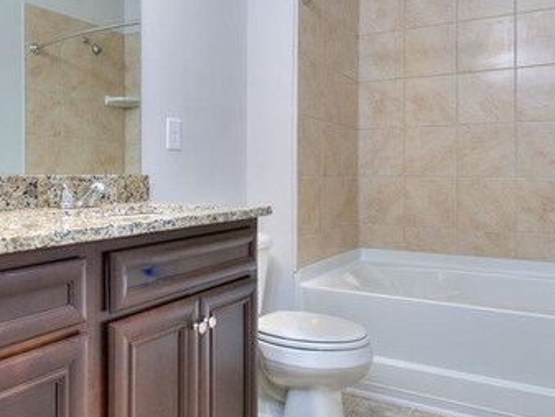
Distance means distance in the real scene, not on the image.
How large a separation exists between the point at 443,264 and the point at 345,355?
1.26 meters

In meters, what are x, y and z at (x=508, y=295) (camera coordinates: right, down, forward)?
(1.14, 0.43, 2.56)

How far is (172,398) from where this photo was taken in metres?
1.20

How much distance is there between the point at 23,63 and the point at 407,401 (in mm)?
1913

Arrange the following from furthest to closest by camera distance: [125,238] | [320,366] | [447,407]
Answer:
[447,407] → [320,366] → [125,238]

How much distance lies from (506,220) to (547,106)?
610mm

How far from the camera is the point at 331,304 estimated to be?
2.29 m

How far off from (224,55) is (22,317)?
5.27 ft

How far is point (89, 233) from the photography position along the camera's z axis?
93cm

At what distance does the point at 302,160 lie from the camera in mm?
2305

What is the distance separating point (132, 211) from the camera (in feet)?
4.96

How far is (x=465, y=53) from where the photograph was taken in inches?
106

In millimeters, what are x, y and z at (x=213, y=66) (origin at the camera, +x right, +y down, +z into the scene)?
(-279, -614, 2099)

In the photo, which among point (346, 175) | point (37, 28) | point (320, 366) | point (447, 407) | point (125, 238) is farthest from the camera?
point (346, 175)

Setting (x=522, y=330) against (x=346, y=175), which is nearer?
(x=522, y=330)

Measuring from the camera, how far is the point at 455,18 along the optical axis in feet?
8.83

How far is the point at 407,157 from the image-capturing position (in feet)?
9.37

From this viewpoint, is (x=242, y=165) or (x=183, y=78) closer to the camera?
(x=183, y=78)

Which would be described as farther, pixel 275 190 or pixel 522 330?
pixel 275 190

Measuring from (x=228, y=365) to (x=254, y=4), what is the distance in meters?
1.68

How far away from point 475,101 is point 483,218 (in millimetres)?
627

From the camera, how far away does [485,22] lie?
2628mm

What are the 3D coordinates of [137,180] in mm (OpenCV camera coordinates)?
(-498, -102, 1746)
